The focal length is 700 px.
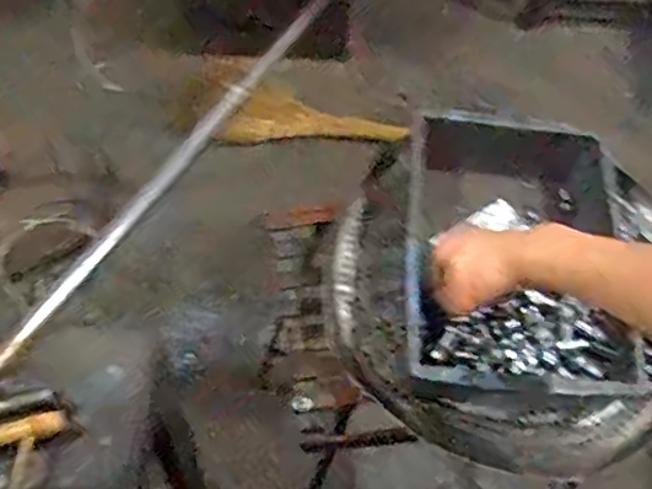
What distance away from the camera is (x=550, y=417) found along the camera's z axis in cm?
66.0

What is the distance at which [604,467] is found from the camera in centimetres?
62.8

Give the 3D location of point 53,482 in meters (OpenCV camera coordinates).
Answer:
(-0.211, 0.184, 0.542)

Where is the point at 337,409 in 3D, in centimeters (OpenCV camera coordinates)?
(1.0, 15.4, 64.8)

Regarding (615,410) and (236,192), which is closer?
(615,410)

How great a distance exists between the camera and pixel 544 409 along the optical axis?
0.664 metres

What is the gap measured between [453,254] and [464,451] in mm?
181

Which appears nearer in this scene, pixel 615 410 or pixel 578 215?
pixel 615 410

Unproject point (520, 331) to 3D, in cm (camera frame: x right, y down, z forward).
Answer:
(17.8, 7.9, 63.6)

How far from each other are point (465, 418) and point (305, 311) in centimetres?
18.9

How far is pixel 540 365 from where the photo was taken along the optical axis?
621mm

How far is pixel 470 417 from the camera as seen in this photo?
2.117ft

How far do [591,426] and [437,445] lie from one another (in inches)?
6.03

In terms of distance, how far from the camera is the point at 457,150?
755 millimetres

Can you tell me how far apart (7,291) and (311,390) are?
2.512 feet

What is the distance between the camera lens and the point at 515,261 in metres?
0.528

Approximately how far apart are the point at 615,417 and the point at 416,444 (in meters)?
0.198

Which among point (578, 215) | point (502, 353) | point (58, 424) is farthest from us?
point (578, 215)

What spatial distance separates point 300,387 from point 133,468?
170mm

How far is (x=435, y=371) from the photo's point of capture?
1.946ft

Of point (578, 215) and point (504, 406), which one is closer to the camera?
point (504, 406)

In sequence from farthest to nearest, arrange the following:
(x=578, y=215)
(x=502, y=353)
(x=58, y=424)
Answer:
(x=578, y=215) > (x=502, y=353) > (x=58, y=424)

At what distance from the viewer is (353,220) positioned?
751mm
